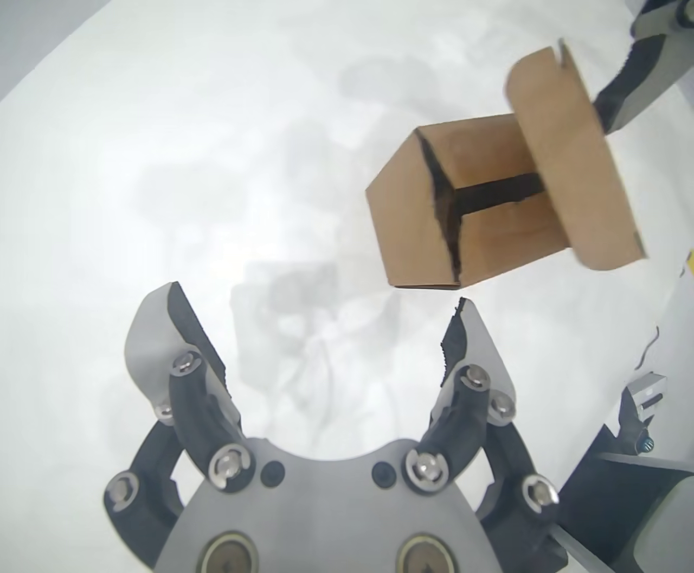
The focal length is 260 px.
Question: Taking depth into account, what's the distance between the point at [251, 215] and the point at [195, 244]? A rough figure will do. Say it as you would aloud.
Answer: Forty-four millimetres.

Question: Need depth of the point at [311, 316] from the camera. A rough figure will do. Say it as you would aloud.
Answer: One hundred ninety-six millimetres.

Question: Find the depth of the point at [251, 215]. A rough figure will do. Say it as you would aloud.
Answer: One hundred eighty-six millimetres.

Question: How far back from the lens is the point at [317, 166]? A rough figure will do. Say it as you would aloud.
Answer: One hundred ninety-four millimetres.

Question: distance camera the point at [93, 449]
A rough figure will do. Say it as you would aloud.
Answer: One hundred sixty-seven millimetres.

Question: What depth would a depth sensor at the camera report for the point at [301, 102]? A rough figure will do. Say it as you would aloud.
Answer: One hundred ninety-one millimetres.

